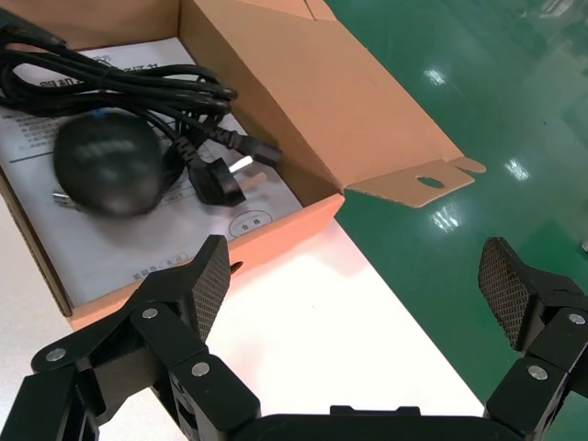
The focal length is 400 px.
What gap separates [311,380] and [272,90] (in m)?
0.210

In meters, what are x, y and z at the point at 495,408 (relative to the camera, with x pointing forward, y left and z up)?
(0.068, -0.036, -0.034)

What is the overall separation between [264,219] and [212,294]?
0.570 ft

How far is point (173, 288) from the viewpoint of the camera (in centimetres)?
11.5

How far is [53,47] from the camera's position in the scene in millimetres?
267

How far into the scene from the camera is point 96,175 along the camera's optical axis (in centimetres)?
22.0

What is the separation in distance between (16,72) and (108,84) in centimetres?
8.5

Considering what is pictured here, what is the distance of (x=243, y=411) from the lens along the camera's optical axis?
0.236 ft

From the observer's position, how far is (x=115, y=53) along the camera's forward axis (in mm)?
344

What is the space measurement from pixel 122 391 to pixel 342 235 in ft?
0.819

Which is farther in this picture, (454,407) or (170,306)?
(454,407)

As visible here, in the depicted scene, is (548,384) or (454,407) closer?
(548,384)

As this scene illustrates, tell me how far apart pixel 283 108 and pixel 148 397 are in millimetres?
208

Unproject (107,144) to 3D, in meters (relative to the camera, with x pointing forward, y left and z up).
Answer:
(0.222, 0.098, 0.040)

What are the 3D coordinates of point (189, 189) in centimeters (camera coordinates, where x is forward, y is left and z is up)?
(29.9, 7.4, 2.2)

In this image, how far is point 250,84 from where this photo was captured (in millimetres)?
316

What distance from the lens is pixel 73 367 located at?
8.7 cm

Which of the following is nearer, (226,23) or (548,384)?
(548,384)

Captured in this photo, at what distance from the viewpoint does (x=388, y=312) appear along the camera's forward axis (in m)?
0.308

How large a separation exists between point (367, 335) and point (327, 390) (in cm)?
5.1

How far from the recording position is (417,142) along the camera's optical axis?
1.256 feet

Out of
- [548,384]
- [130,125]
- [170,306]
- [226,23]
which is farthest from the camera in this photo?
[226,23]

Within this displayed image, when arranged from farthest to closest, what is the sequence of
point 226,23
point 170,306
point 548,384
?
1. point 226,23
2. point 170,306
3. point 548,384
